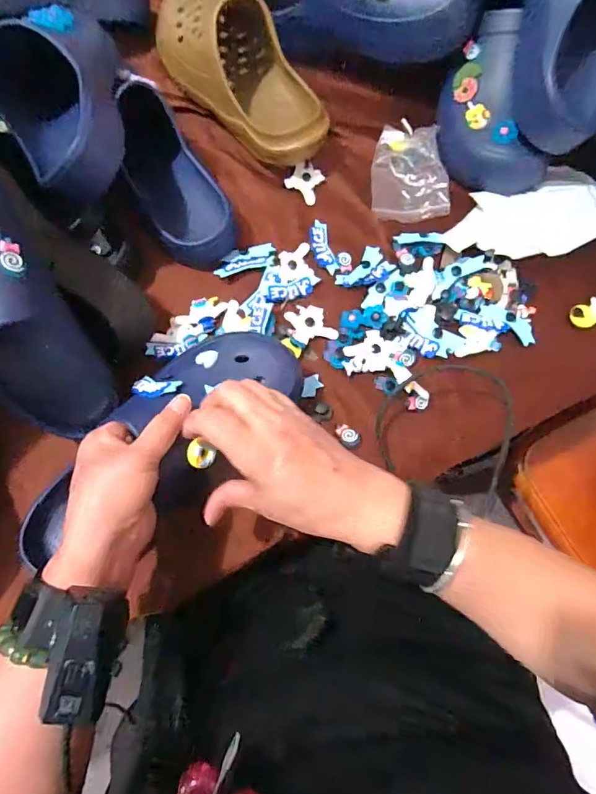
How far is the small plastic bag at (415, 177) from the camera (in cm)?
52.0
